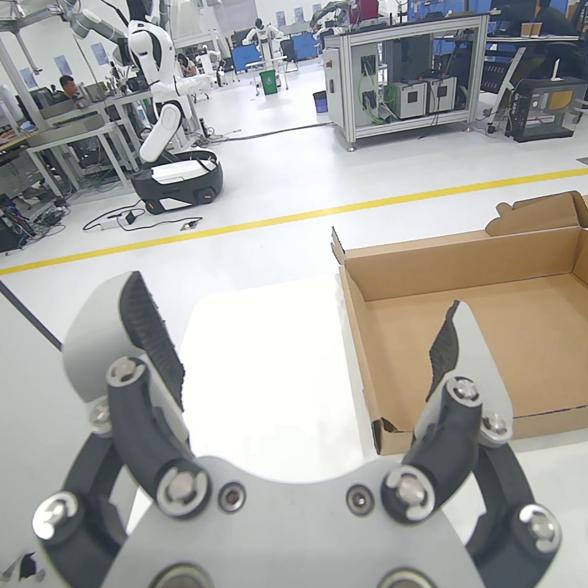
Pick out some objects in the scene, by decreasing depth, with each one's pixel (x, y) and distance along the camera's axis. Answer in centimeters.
- blue partition panel: [242, 55]; 597.3 cm
- black office chair: [287, 45]; 569.9 cm
- blue partition panel: [305, 46]; 559.9 cm
- green trash bin: [268, 78]; 551.9 cm
- blue trash bin: [320, 98]; 405.0 cm
- black computer monitor: [43, 96]; 334.1 cm
- metal frame workbench: [479, 23]; 232.2 cm

